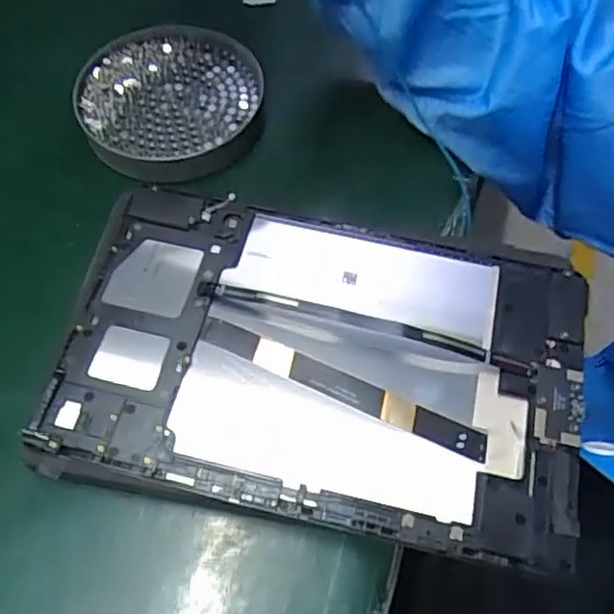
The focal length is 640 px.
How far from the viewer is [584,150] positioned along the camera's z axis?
35.3 cm

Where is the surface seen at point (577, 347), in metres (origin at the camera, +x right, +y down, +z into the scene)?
(0.130, 0.020, 0.305)

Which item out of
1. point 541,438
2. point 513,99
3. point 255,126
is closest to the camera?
point 541,438

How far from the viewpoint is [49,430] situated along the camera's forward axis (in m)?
0.28

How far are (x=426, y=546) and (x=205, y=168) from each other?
0.24 metres

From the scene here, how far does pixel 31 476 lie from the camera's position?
0.965ft

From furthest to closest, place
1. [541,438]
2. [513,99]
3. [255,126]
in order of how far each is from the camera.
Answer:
1. [255,126]
2. [513,99]
3. [541,438]

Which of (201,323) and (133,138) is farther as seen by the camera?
(133,138)

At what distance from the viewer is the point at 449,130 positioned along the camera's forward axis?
1.239 ft

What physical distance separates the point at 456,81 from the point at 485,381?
17.7cm

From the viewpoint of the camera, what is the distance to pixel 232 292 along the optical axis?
1.026 ft

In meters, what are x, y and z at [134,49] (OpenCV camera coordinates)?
(-0.113, -0.169, 0.417)

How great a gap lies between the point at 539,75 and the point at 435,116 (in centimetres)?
6.5

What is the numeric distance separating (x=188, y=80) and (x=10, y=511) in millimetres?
274

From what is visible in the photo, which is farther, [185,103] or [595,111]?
[185,103]

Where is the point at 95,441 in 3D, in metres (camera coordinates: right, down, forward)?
(-0.094, 0.059, 0.281)

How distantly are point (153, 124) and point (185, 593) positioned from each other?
10.48 inches

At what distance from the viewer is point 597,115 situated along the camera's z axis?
0.34m

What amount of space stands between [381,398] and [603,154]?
0.18 m

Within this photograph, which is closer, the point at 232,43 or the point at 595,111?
the point at 595,111

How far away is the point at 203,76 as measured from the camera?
1.353 ft

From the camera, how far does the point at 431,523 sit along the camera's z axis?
0.27 metres

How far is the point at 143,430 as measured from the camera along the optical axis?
28.5 cm
